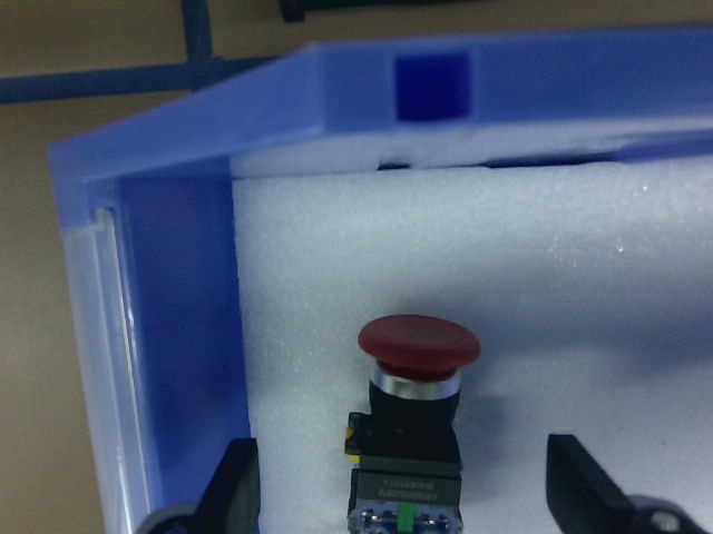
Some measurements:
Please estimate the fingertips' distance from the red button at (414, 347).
3.4 cm
